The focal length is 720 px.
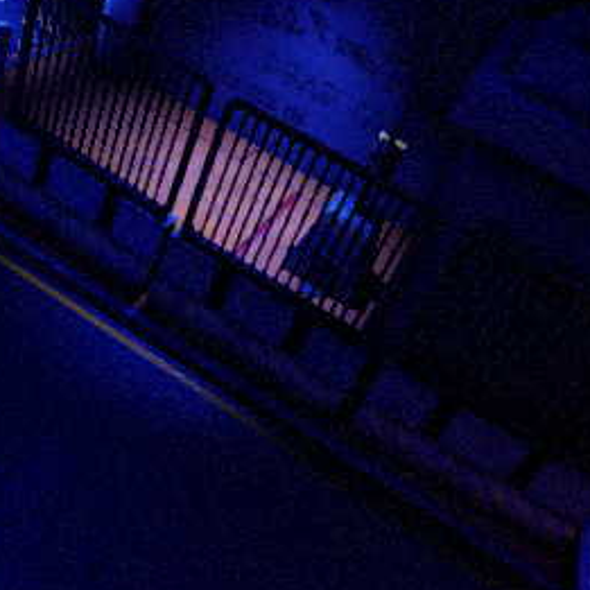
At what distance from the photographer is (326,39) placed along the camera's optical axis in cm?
1046

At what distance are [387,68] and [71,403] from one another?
6357 mm

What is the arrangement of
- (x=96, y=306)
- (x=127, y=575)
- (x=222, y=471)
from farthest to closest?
(x=96, y=306)
(x=222, y=471)
(x=127, y=575)

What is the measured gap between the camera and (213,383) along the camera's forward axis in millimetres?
8302

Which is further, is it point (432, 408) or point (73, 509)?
point (432, 408)

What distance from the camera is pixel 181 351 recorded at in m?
8.25

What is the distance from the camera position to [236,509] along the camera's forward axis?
24.3 feet

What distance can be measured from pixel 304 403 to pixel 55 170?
3914 millimetres

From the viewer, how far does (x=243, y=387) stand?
8.20m

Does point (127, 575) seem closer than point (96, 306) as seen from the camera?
Yes

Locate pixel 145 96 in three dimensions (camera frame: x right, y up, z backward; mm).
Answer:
(-2523, 3396, -11824)

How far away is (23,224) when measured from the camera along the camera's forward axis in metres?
8.71

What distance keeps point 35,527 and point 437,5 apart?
788 cm

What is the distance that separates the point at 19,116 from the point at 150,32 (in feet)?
13.4

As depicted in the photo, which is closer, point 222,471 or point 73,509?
point 73,509

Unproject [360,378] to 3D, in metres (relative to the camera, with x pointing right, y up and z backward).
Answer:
(0.78, -0.92, -8.96)

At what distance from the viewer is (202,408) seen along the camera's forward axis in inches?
318

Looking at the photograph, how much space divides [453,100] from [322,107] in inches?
81.8

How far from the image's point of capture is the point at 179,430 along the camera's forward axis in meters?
7.77

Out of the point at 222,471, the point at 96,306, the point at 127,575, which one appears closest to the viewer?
the point at 127,575

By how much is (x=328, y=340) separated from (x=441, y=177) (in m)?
4.29

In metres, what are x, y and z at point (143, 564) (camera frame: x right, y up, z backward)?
(-1.30, -2.22, -6.72)

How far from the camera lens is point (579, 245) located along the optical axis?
709 cm
